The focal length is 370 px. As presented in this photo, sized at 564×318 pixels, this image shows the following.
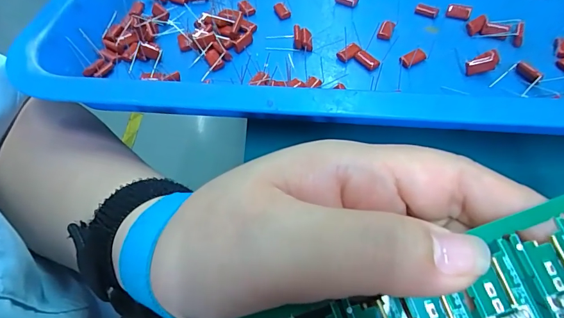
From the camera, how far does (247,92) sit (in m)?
0.183

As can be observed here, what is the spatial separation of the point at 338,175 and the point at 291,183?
1.4 centimetres

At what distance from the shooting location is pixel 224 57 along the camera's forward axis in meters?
0.246

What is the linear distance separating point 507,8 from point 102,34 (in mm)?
298

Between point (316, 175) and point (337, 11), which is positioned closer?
point (316, 175)

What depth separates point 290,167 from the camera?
0.110 meters

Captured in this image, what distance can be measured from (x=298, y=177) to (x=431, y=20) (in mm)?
208

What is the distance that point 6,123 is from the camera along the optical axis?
0.730 feet

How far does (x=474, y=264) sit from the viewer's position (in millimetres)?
94

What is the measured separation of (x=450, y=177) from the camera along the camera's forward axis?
11.0 cm

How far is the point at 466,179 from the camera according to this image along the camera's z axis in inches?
4.34

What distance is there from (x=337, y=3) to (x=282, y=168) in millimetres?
209

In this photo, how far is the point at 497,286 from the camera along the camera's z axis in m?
0.102

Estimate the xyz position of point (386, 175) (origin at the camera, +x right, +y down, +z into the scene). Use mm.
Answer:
(31, 5, 110)

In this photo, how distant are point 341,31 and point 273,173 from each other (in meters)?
0.180

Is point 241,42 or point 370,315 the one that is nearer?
point 370,315

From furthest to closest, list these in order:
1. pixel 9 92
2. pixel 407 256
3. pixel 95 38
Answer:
pixel 95 38 > pixel 9 92 > pixel 407 256

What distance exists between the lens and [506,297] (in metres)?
0.102

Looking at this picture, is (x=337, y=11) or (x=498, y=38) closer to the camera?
(x=498, y=38)

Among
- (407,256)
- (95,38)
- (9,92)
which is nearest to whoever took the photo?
(407,256)

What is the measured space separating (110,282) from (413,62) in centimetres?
21.0

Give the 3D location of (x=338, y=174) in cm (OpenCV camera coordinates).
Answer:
(1.7, 0.5, 11.1)

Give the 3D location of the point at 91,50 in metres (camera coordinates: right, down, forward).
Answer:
(-0.128, -0.072, 0.248)
